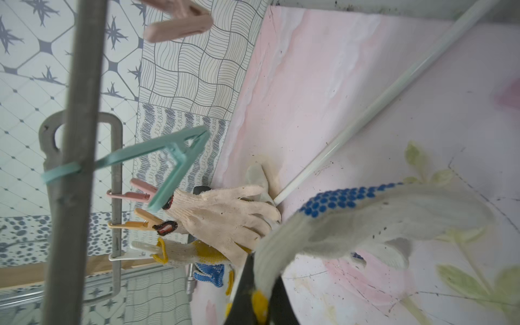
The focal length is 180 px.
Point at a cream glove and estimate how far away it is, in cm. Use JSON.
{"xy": [217, 217], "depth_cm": 31.8}
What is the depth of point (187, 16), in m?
0.122
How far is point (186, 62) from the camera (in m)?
0.495
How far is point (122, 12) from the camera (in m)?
0.396
